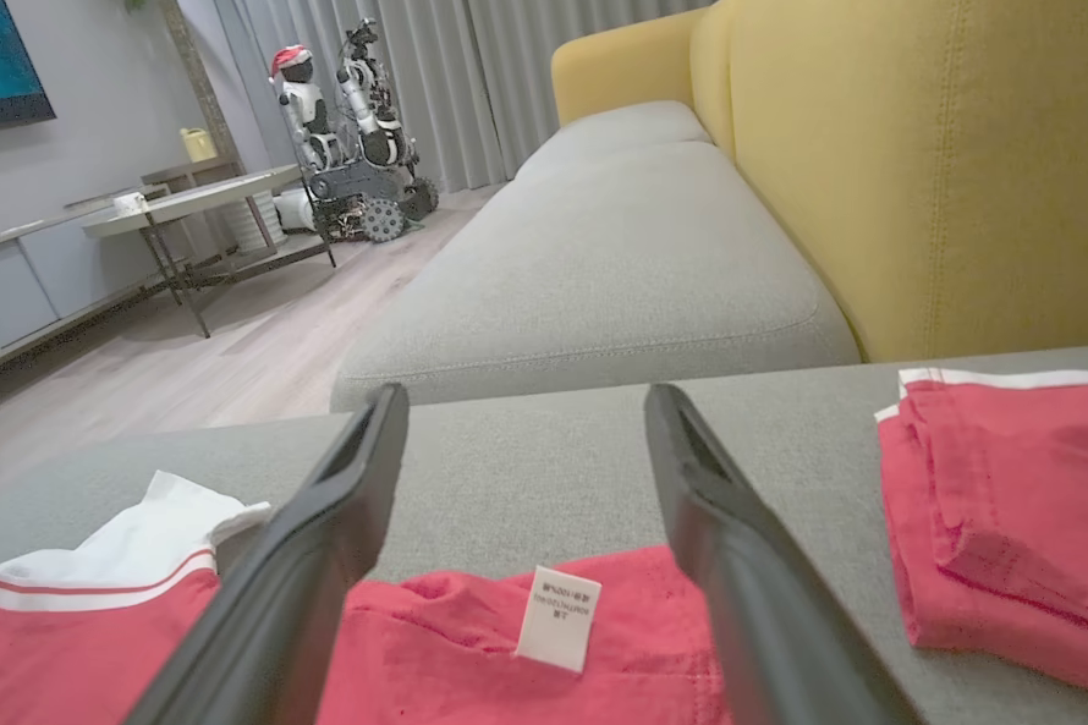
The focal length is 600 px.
The breadth of the care label at (x=564, y=594) is about 26 mm.
Weighing the yellow backrest at (x=1004, y=121) against the care label at (x=564, y=594) for camera distance, the nearer is the care label.
The estimated depth of the fabric at (x=434, y=684) from the camera is 214 mm.
